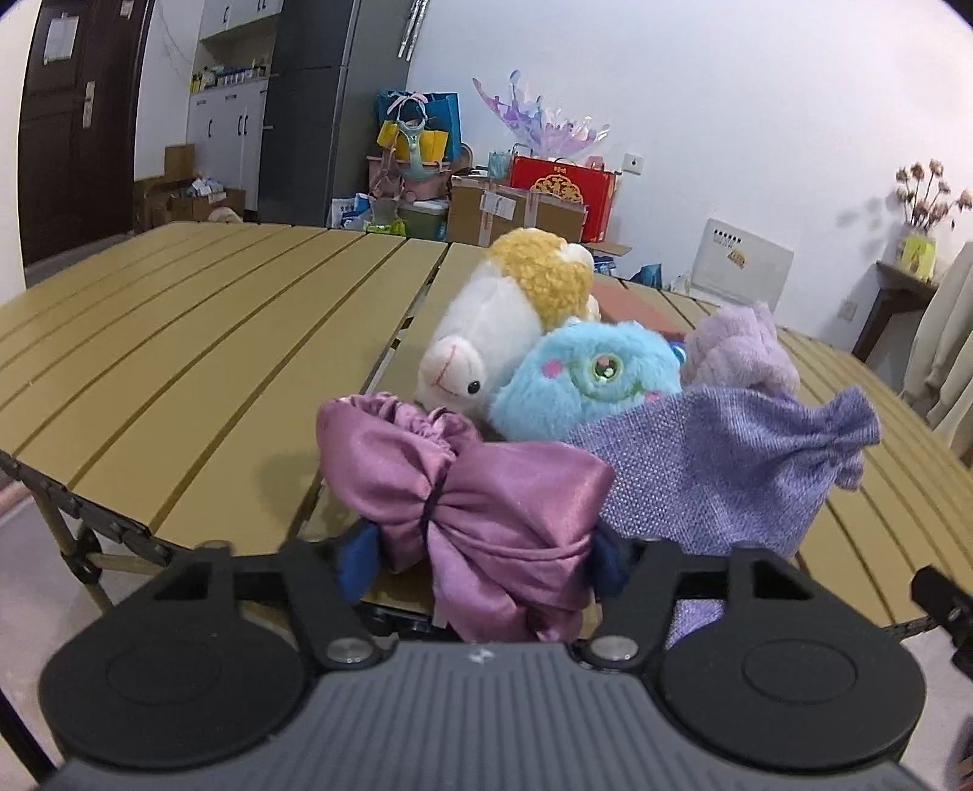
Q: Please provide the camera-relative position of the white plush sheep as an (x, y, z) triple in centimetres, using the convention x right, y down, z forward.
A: (0.7, -3.9, 20.9)
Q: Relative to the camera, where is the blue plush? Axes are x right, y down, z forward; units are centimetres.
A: (4.3, -1.2, 18.3)
